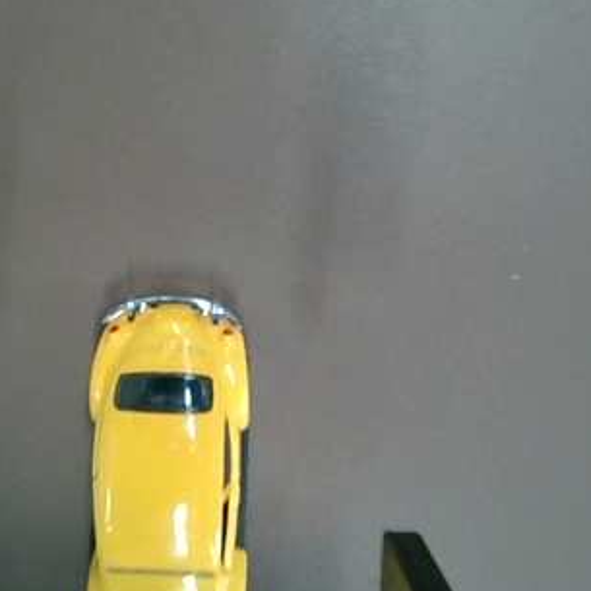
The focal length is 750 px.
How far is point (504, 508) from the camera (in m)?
0.23
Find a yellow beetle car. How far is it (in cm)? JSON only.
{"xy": [167, 386], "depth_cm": 19.8}
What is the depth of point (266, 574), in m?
0.24
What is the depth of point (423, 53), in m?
0.22
